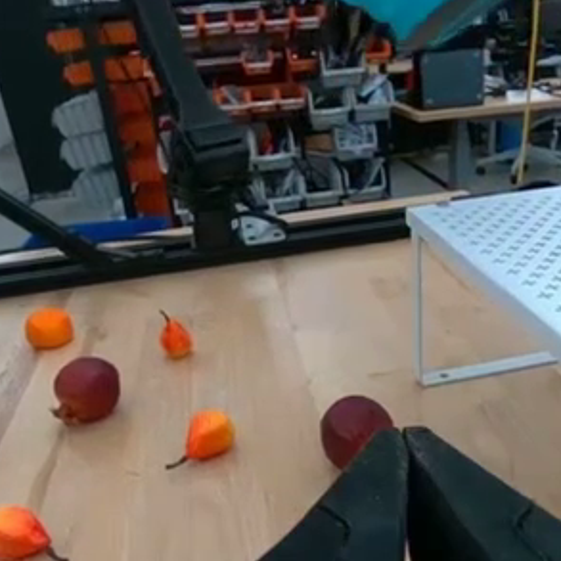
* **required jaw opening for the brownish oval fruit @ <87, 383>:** 0.05 meters
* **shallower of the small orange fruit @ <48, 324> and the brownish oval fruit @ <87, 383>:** the brownish oval fruit
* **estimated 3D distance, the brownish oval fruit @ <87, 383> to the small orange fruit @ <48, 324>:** 0.16 meters
